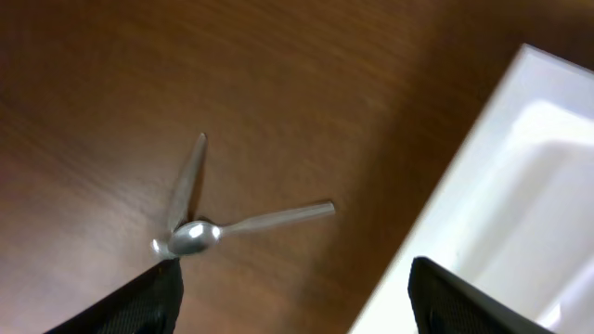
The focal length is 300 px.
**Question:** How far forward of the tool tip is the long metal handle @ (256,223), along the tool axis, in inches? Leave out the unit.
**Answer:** 5.2

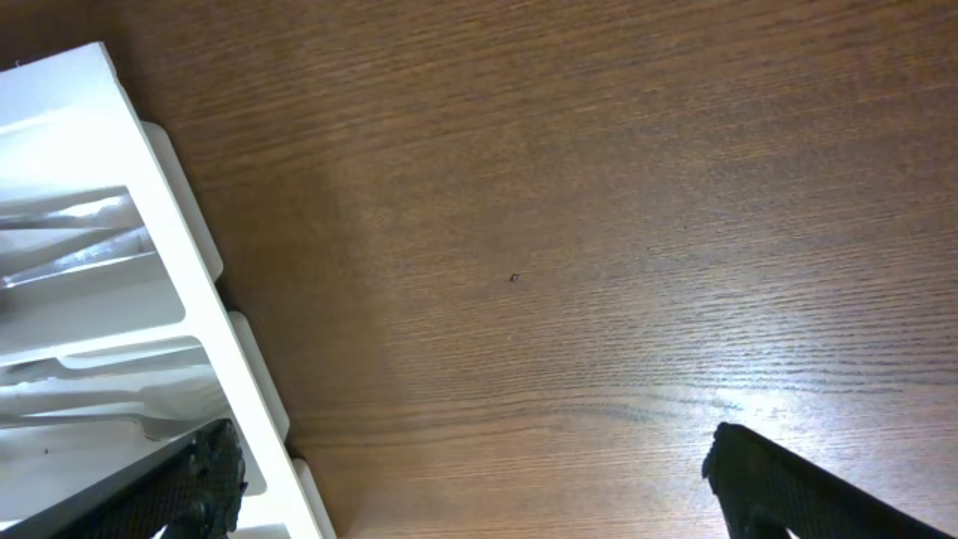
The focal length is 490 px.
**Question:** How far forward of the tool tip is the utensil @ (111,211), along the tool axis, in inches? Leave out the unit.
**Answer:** 6.8

